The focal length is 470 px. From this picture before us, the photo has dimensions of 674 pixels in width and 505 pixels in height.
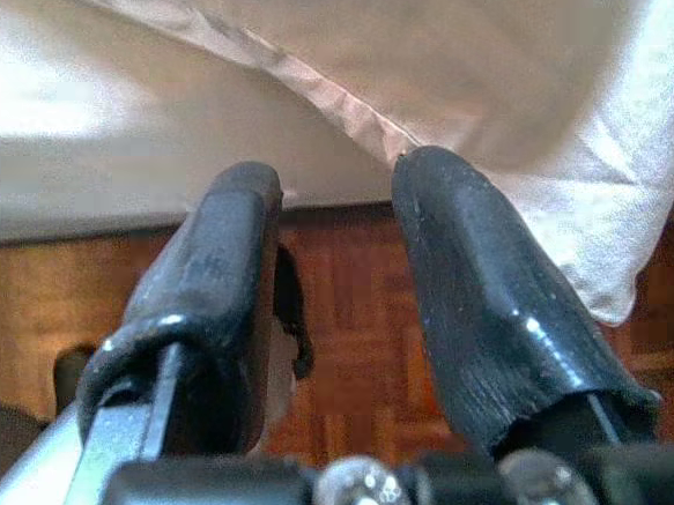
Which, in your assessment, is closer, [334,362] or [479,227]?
[479,227]

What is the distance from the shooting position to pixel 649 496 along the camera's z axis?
0.052 m

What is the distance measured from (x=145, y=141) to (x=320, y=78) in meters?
0.101

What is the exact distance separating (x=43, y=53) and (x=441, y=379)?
245 mm

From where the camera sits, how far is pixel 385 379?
834 mm

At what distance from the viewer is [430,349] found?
7.7 centimetres

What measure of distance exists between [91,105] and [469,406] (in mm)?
233

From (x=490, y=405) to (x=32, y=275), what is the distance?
33.60 inches

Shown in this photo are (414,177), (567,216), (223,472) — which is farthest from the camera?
(567,216)

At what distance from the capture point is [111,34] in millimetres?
215

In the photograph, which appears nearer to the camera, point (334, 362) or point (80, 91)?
point (80, 91)

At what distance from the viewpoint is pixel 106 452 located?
61mm

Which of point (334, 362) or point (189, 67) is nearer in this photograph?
point (189, 67)

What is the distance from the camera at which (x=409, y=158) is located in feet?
0.299

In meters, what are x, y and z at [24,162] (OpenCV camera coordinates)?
(-0.164, -0.047, 0.239)

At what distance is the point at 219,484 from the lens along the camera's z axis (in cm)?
5.0

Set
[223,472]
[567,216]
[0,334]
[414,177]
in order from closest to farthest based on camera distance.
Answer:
[223,472], [414,177], [567,216], [0,334]

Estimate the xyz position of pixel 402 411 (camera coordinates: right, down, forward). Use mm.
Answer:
(119, 289, 845)

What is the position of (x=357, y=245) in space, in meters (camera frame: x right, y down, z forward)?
(0.035, -0.012, 0.784)

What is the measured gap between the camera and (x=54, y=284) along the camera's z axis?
74.7 centimetres

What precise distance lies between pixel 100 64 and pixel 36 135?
5.1cm

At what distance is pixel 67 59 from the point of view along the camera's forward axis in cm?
21.9

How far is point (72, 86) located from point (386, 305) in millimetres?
646
